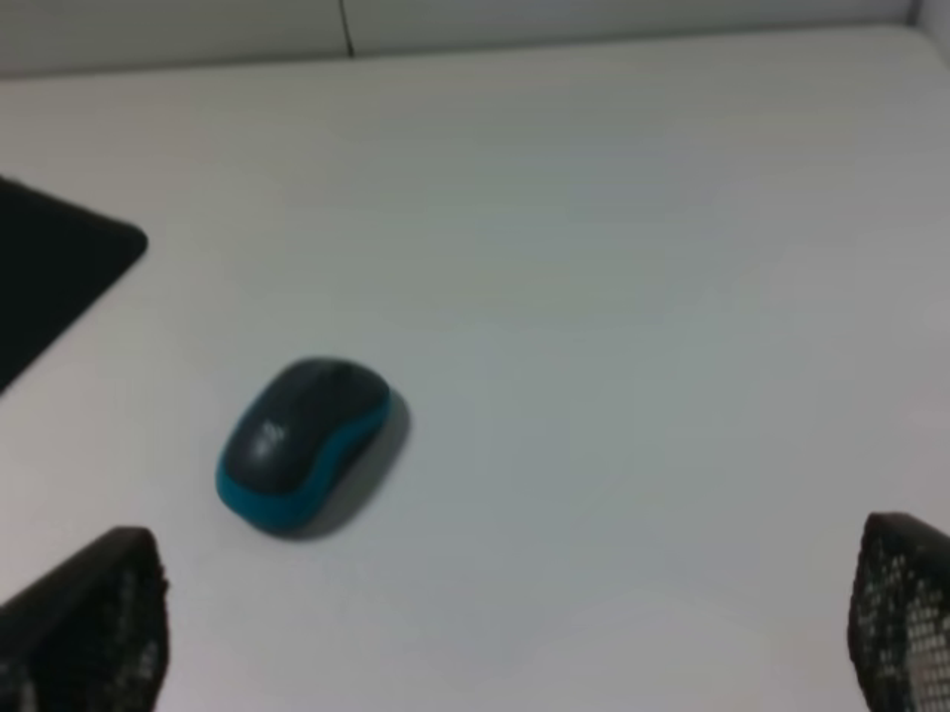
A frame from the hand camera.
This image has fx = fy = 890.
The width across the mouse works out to five centimetres.
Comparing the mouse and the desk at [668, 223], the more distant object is the desk.
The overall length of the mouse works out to nine centimetres.
